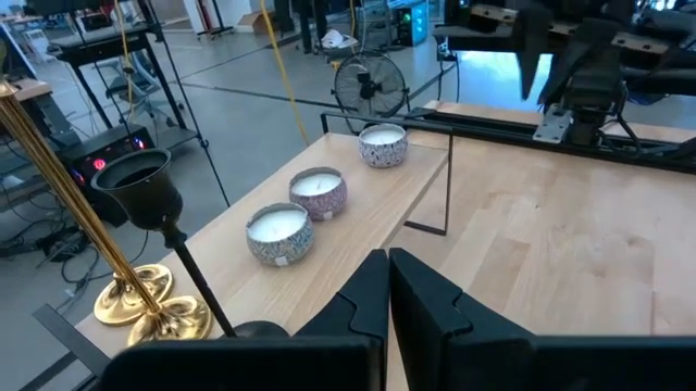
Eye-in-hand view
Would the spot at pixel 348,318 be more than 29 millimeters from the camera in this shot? Yes
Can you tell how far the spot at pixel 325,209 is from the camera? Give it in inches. 14 inches
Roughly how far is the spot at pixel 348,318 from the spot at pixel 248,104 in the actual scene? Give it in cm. 397 centimeters
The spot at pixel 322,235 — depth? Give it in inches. 14 inches
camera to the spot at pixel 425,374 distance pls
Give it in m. 0.07 meters
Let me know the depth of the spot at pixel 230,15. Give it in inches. 240 inches
